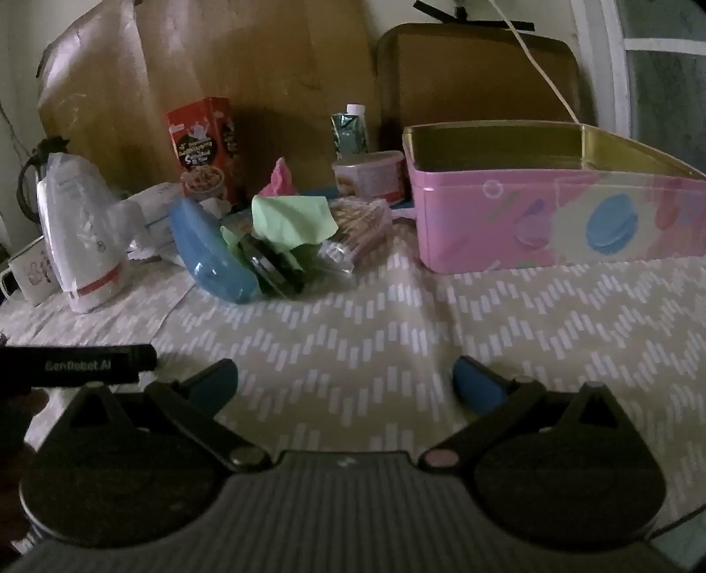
what depth is the surface at 244,262 at Answer: 23.9cm
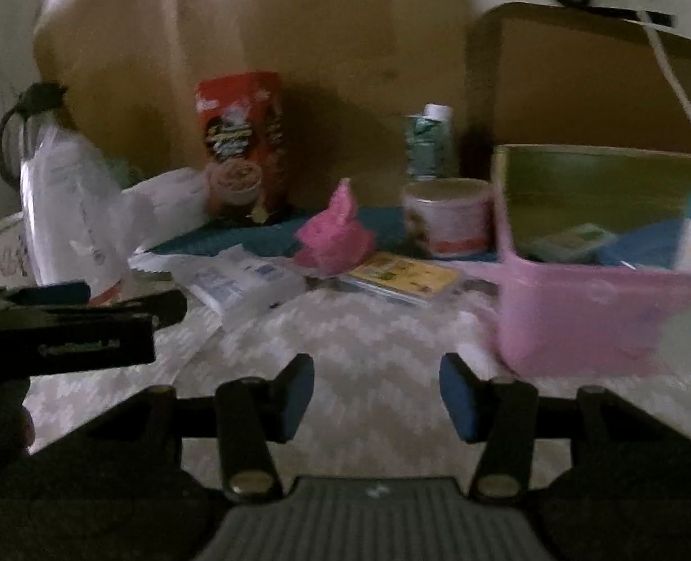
what depth is the surface at 335,32 at Answer: 46.2cm
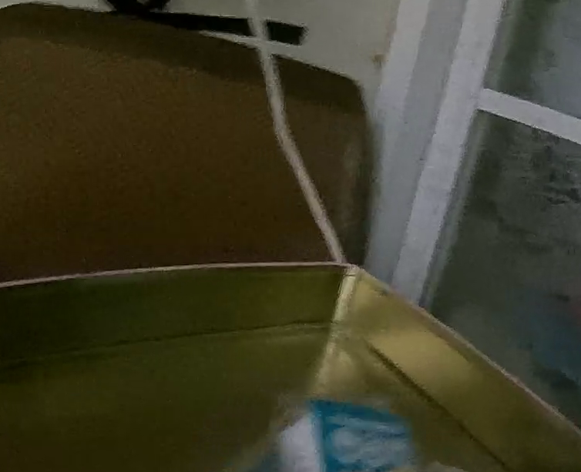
what depth is the surface at 468,418 at Answer: 35.6cm
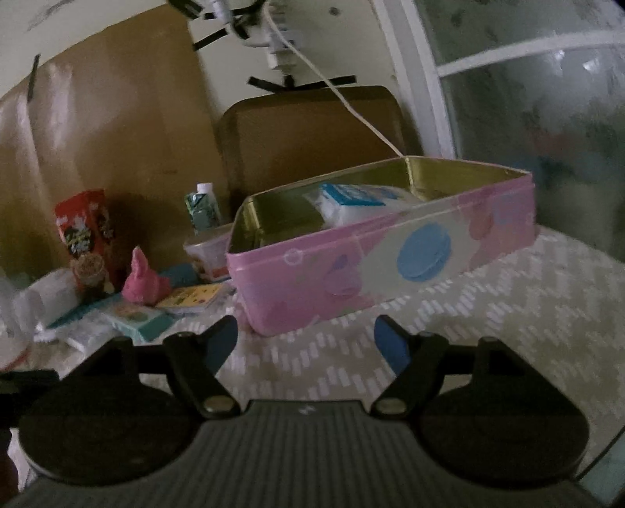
what depth is the surface at 172,161 at Answer: 48.0cm
